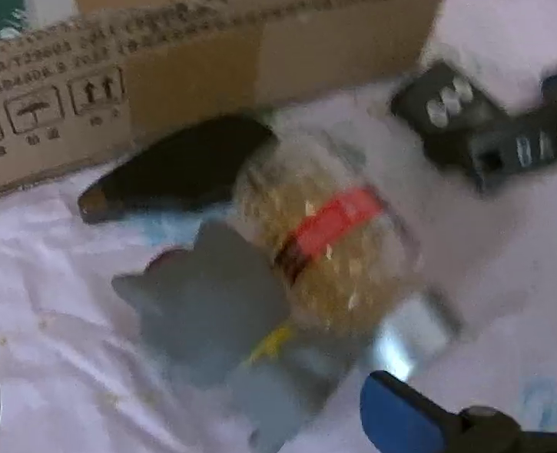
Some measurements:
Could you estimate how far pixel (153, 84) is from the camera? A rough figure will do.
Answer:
8 inches.
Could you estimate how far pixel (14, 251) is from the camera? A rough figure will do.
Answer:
8 inches.
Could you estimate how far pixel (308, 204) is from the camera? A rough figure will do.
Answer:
8 inches.
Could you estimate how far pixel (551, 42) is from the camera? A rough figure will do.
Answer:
13 inches.
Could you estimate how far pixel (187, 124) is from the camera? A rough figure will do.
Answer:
9 inches.
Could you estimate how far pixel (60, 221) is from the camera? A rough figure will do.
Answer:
8 inches.
